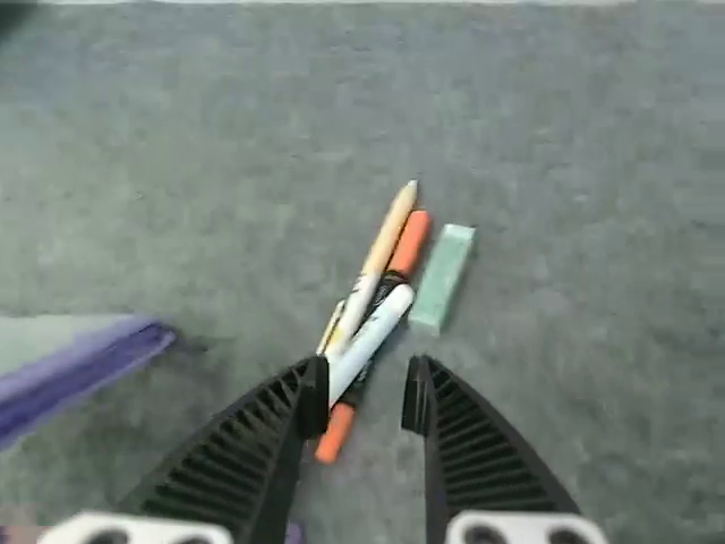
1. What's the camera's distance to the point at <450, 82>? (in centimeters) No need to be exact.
35 cm
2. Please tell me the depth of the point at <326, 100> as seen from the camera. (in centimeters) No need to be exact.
36 cm
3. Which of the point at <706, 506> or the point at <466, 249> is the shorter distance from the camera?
the point at <706, 506>
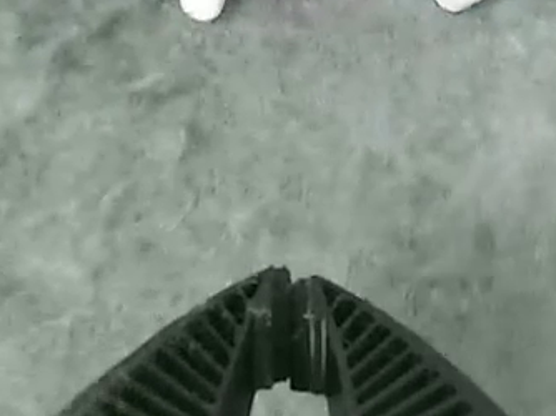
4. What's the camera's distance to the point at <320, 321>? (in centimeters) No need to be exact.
12 cm
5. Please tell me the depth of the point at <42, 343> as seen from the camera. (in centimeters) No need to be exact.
20 cm
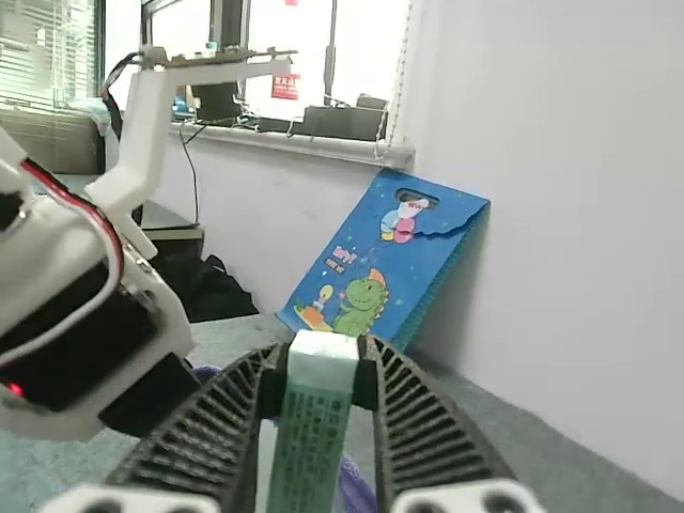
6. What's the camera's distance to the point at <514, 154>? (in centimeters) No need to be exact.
54 cm
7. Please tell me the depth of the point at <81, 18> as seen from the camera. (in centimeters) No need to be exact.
234 cm
